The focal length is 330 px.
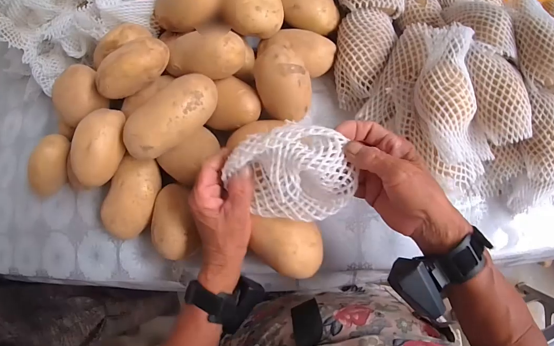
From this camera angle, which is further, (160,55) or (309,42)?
(309,42)

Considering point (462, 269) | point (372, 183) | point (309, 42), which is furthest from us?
point (309, 42)

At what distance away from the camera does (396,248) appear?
387 millimetres

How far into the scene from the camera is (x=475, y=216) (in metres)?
0.39

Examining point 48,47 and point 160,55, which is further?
point 48,47

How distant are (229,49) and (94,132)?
0.18m

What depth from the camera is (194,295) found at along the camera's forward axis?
0.30 meters

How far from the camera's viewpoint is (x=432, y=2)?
0.40 meters

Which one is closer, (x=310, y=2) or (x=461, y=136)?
(x=461, y=136)

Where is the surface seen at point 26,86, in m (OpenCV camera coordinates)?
(-0.466, -0.184, 0.464)

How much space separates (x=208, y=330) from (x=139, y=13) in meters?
0.42

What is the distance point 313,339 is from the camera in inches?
10.97

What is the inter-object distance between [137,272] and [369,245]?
12.51 inches

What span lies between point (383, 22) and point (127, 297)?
0.85 metres

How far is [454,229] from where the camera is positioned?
0.25m

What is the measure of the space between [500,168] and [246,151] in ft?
1.06

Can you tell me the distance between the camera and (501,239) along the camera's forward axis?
1.213 feet

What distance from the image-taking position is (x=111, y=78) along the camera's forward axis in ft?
1.08

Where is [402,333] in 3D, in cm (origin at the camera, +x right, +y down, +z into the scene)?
(13.2, 16.1, 28.8)

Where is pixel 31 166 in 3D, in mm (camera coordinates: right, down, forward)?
(-359, -24, 379)

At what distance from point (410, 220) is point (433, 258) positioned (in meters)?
0.04

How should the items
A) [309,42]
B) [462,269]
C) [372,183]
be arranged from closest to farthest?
[462,269] → [372,183] → [309,42]

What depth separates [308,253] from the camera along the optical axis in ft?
1.06
